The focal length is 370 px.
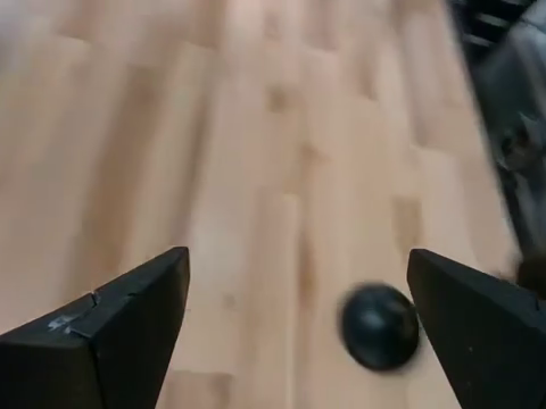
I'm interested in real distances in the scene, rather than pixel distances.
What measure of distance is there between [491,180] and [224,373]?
360 mm

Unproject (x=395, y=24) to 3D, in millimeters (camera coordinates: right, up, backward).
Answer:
(171, 253, -518)

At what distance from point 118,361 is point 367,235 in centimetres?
30.1

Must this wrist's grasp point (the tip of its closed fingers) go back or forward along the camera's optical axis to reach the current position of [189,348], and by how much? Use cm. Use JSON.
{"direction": "forward", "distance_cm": 15.1}

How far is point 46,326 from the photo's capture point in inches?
2.46

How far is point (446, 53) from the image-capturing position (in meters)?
0.518

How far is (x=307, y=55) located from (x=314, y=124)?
0.106 m

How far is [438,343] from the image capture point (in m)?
0.091

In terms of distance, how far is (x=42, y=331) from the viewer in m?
0.061

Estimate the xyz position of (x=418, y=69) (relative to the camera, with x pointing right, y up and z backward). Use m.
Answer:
(0.189, 0.176, -0.484)

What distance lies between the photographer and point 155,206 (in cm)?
30.3

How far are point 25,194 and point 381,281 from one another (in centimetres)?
30.1

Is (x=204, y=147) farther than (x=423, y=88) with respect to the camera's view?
No

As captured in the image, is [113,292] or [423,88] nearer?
[113,292]

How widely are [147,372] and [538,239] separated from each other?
1.434ft

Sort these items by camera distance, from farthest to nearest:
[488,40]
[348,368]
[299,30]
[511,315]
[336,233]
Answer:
[488,40], [299,30], [336,233], [348,368], [511,315]

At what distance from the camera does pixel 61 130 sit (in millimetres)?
313

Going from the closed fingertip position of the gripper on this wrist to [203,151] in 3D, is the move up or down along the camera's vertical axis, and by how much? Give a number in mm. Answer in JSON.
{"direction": "up", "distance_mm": 69}

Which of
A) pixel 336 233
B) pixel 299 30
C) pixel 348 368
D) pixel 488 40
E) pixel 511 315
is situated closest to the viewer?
pixel 511 315

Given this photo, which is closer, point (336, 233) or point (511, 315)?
point (511, 315)

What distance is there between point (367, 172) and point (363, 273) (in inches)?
4.34

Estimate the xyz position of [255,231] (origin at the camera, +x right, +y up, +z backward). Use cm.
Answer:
(-1.5, -2.3, -31.7)

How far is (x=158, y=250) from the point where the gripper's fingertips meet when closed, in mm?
203

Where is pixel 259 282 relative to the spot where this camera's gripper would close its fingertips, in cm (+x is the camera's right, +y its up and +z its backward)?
(-1.9, -4.3, -18.7)

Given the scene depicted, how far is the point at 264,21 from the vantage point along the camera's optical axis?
45.1 centimetres

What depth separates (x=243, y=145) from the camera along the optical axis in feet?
1.163

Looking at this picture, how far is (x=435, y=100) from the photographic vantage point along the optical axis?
462mm
